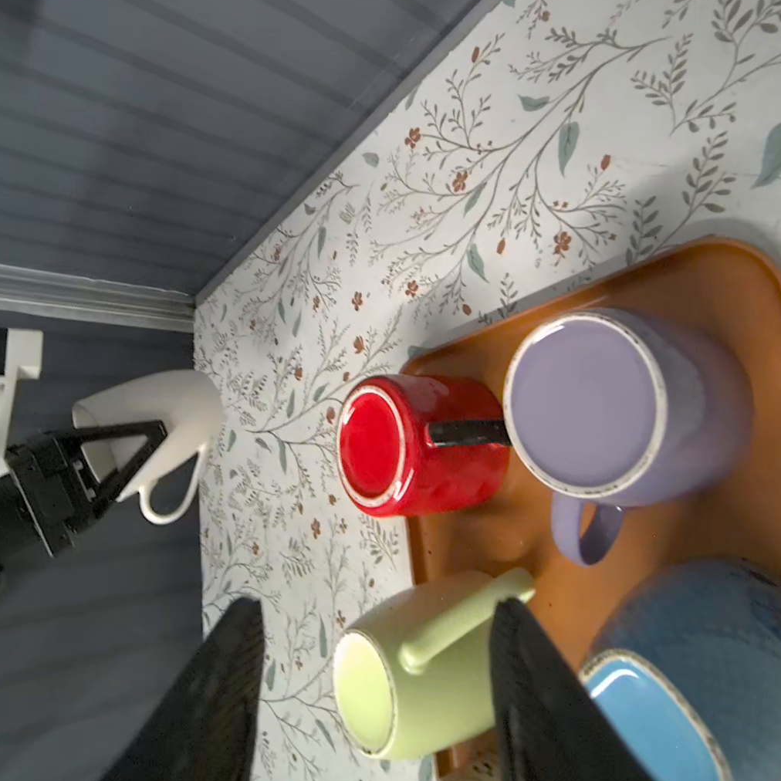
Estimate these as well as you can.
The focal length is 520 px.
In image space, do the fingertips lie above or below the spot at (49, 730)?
Above
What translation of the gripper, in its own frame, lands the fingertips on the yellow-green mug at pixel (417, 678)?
0.022 m to the right, 0.183 m down, 0.101 m forward
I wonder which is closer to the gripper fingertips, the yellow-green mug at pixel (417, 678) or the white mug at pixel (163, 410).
The yellow-green mug
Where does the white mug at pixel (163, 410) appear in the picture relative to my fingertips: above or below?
Above
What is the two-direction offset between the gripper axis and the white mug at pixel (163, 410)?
0.171 m to the left, 0.159 m down
